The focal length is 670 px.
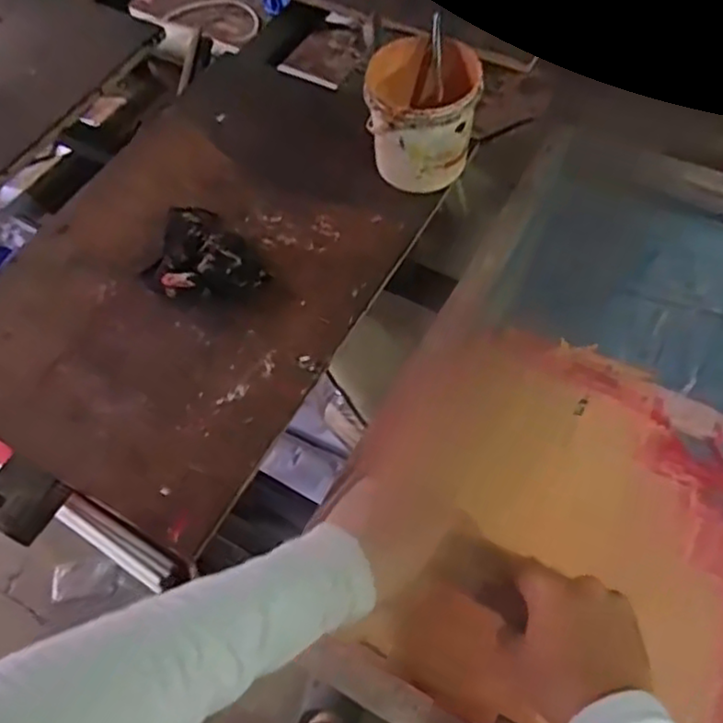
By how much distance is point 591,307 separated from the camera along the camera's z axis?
712mm

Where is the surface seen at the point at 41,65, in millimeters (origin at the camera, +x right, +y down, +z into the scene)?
(-481, -445, 1013)

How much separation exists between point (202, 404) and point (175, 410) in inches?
1.08

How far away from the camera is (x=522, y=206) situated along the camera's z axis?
0.758 meters

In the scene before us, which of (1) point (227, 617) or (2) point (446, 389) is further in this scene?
(2) point (446, 389)

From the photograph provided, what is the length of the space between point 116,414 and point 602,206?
1.878 ft

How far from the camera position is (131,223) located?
0.805 metres

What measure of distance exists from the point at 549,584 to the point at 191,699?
0.753 ft

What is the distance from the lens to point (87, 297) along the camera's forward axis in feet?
2.475

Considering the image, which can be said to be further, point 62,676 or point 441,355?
point 441,355

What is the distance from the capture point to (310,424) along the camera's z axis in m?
1.288

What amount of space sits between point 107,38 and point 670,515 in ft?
3.530

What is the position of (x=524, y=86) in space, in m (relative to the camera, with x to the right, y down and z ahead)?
(0.574, -0.965, 2.364)

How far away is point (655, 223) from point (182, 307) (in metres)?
0.533

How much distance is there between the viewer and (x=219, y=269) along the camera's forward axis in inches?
29.24

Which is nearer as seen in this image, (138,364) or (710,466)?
(710,466)

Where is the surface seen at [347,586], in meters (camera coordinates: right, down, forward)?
(-0.009, 0.145, 0.435)

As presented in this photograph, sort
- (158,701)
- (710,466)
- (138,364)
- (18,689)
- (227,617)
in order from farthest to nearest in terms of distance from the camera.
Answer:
1. (138,364)
2. (710,466)
3. (227,617)
4. (158,701)
5. (18,689)

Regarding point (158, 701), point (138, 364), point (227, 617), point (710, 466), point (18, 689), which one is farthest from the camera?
point (138, 364)

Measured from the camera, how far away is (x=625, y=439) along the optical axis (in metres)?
0.641

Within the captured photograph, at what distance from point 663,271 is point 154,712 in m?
0.634

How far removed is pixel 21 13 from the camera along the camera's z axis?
1098 millimetres

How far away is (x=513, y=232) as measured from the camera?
74.6 cm
